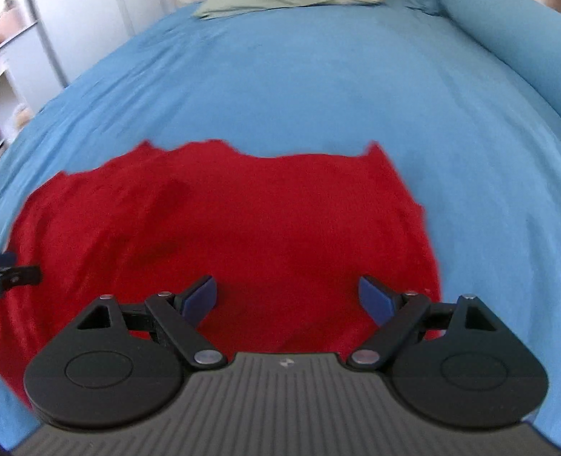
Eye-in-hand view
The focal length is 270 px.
Is the point at column 211, row 125 more remote from the camera than the point at column 279, row 332? -> Yes.
So how far away from us is the point at column 253, row 20 in this picture? Roughly is fine. -> Maybe 21in.
Depth to the point at column 235, row 126, please. Roughly is fine. -> Looks like 9in.
What distance is the point at column 451, row 221 from the camera at? Roughly is fine. -> The camera is 6in from the point at column 451, row 221.
depth of the point at column 427, row 248
Roughly is fine. -> The depth is 6in.
Is it more than 4in from the camera to the point at column 148, row 150? -> Yes.
